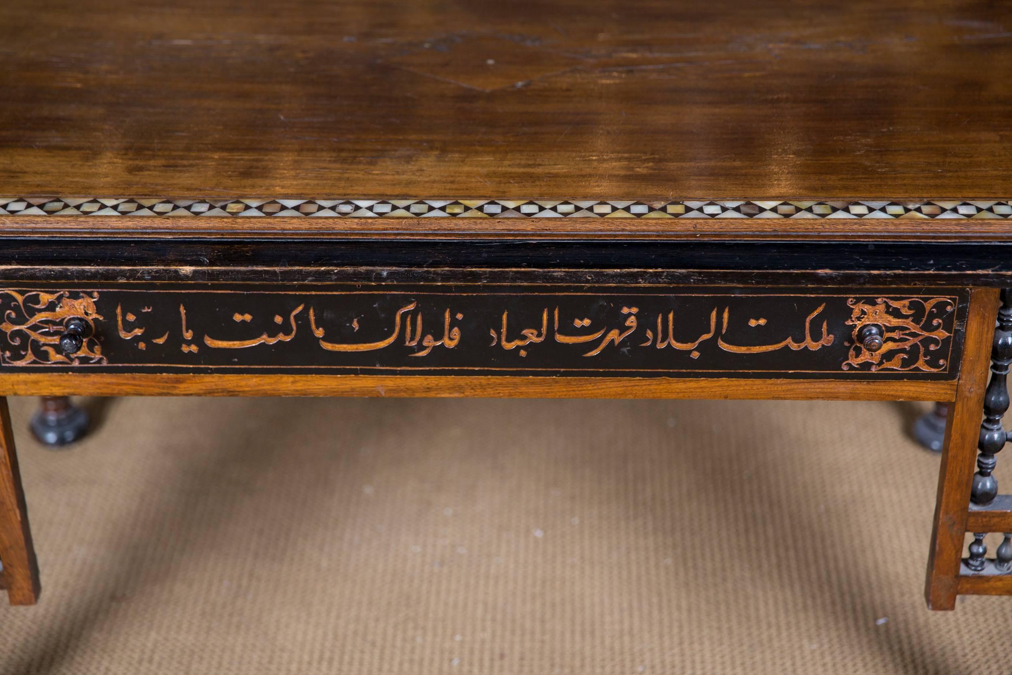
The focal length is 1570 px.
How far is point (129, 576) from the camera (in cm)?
221.6
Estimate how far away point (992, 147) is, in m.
1.817
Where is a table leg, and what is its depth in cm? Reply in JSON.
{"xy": [960, 449], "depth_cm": 184.6}
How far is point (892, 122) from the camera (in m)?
1.879
